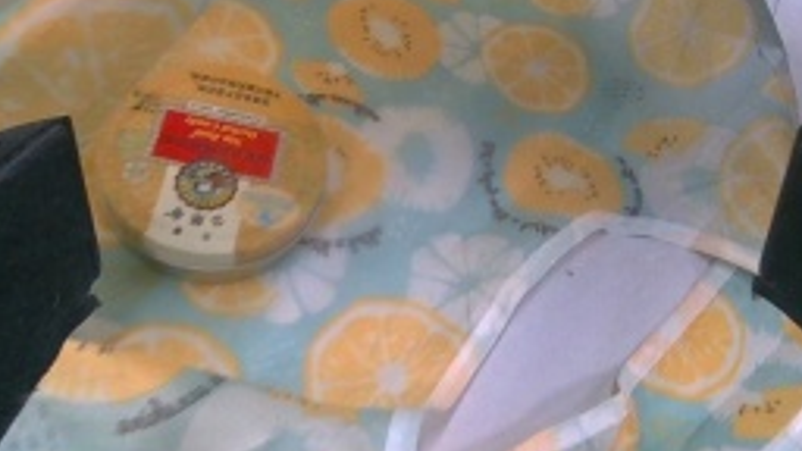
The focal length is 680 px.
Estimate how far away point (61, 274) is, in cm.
7.9
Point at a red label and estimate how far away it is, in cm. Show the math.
Position in the image: (198, 136)
Endpoints: (162, 132), (272, 155)
Span in pixels = √((272 - 162)² + (155 - 132)²) = 112 px
Real span ≈ 3.4 cm
Depth = focal length × real span / span in pixels = 680 × 3.4 / 112 = 20.6 cm
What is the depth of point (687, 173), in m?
0.267
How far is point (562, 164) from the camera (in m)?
0.265
